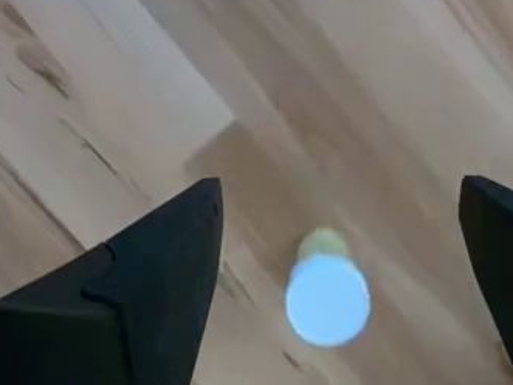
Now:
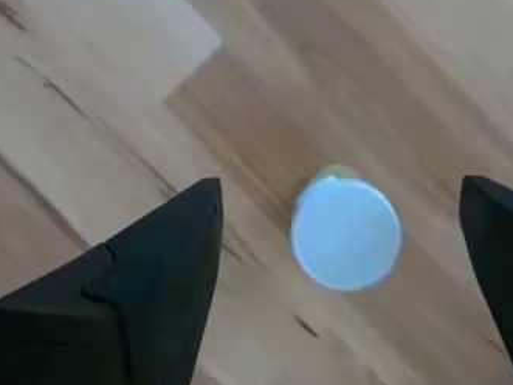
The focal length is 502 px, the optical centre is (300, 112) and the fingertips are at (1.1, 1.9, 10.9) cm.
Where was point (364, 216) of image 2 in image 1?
[342, 290]
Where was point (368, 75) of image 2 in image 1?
[354, 154]
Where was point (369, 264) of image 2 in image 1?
[344, 323]
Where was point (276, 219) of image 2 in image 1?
[272, 272]
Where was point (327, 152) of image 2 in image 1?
[317, 217]
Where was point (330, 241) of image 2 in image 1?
[317, 307]
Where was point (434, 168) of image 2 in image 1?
[404, 236]
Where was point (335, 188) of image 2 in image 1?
[320, 265]
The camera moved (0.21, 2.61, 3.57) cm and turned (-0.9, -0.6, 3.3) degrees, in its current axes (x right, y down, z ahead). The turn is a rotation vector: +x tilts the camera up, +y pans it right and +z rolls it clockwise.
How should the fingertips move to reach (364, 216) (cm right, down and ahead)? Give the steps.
Same point in image 1: (342, 290)
Lens distortion: small
Corrected for the turn = (342, 290) rotated by (0.9, 0.6, -3.3) degrees = (357, 279)
Disparity in y = 279 - 216 = 63 px
Pixels from centre = 279 - 112 = 167 px
Depth = (focal length · move down - pixels from centre · move ahead) / disparity = (502 · 2.61 - 167 · 3.57) / 63 = (1310.22 - 596.19) / 63 = 714.03 / 63 = 11.3 cm
Right of the camera = (x - centre x) · depth / focal length = (364 - 300) · 11.3 / 502 = 1.4 cm
Down from the camera = (y - centre y) · depth / focal length = (216 - 112) · 11.3 / 502 = 2.3 cm
From the fingertips = (right, down, depth) - fingertips = (1.4, 2.3, 11.3) - (1.1, 1.9, 10.9) = (0.3, 0.4, 0.4) cm
Is that point where the fingertips would close? yes
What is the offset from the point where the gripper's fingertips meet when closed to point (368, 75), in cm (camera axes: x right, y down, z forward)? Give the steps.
Same point in image 1: (354, 154)
Lens distortion: small
Corrected for the turn = (354, 154) rotated by (0.9, 0.6, -3.3) degrees = (361, 143)
Disparity in y = 143 - 75 = 68 px
Pixels from centre = 143 - 112 = 31 px
Depth = (focal length · move down - pixels from centre · move ahead) / disparity = (502 · 2.61 - 31 · 3.57) / 68 = (1310.22 - 110.67) / 68 = 1199.55 / 68 = 17.6 cm
Right of the camera = (x - centre x) · depth / focal length = (368 - 300) · 17.6 / 502 = 2.4 cm
Down from the camera = (y - centre y) · depth / focal length = (75 - 112) · 17.6 / 502 = -1.3 cm
From the fingertips = (right, down, depth) - fingertips = (2.4, -1.3, 17.6) - (1.1, 1.9, 10.9) = (1.3, -3.2, 6.7) cm
Is that point where the fingertips would close? no
